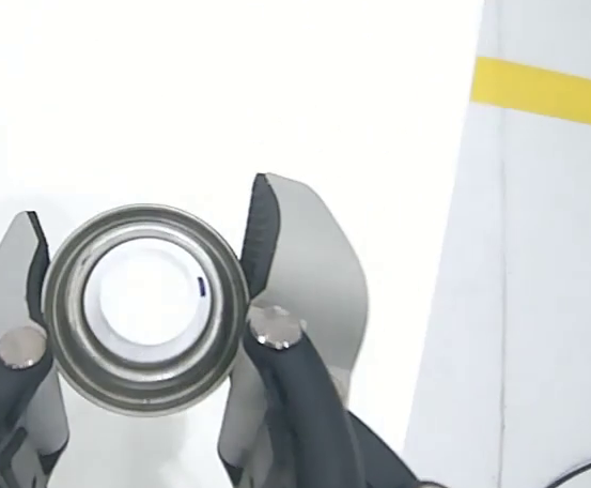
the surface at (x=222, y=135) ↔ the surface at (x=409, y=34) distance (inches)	4.5
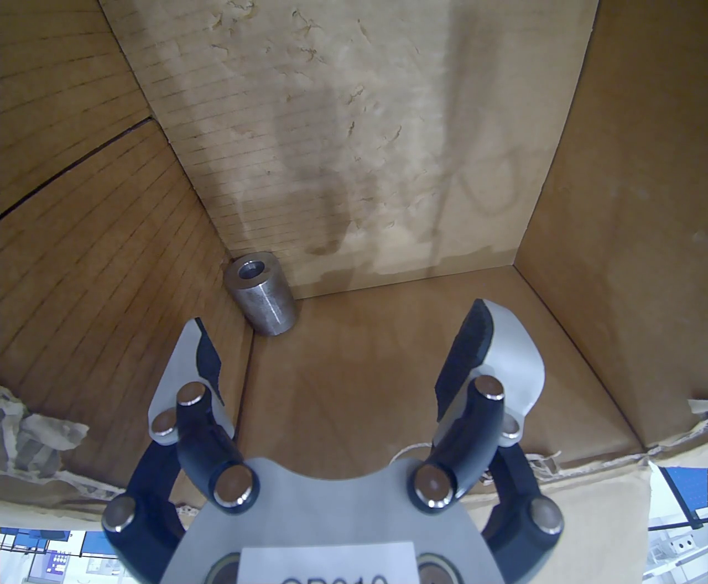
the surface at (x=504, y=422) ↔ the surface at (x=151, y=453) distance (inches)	4.0
